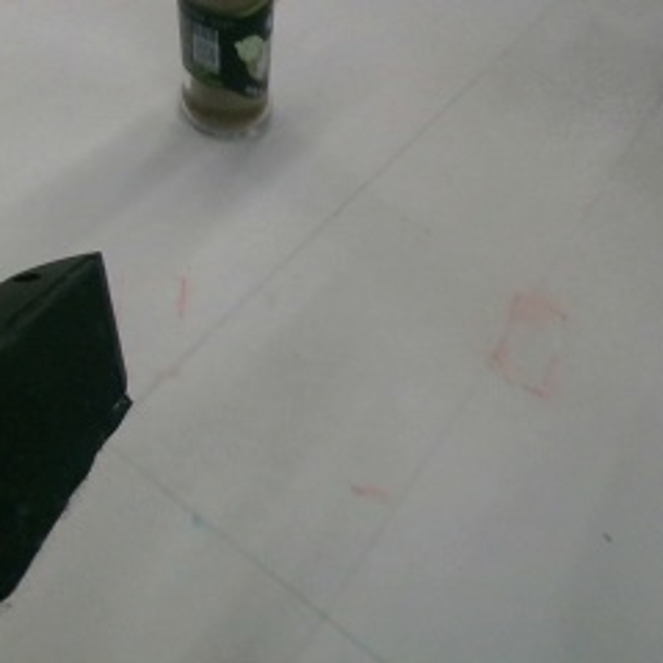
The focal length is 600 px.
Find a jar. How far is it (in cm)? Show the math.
Location: (227, 70)
Edge pixels: (183, 63), (269, 63)
Apparent size = 269 − 183 = 86 px
Actual size ≈ 3.5 cm
Depth = focal length × actual size / apparent size = 600 × 3.5 / 86 = 24.4 cm
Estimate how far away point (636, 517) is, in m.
0.222
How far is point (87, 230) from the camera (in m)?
0.234
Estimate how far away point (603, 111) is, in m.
0.348
